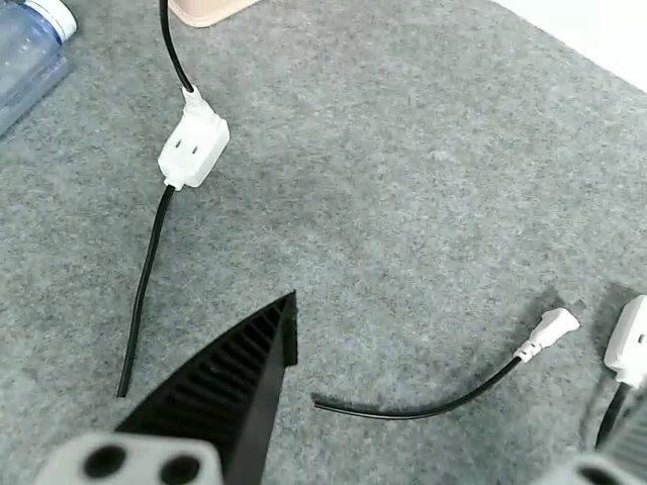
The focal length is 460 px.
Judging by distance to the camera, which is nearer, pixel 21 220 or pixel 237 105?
pixel 21 220

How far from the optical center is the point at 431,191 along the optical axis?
31.5cm

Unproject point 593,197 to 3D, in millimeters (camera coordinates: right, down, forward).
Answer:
(192, -32, 325)

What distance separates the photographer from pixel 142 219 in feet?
0.948

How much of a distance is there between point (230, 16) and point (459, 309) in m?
0.286

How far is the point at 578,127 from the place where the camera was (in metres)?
0.351

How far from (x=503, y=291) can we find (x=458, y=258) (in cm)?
3.4

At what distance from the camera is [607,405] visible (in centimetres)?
26.4

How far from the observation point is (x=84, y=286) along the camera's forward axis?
0.884 ft

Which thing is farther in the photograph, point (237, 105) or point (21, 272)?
point (237, 105)

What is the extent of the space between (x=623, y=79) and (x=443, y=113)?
164mm

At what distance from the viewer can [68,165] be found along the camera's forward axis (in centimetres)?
30.1

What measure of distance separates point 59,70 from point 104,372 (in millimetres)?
216

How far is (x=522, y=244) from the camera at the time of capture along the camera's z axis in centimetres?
30.4

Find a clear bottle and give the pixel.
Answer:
(30, 41)

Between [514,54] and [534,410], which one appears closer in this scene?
[534,410]

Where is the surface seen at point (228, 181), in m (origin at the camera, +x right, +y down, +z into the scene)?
(-0.063, -0.041, 0.306)

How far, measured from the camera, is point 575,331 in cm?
28.1
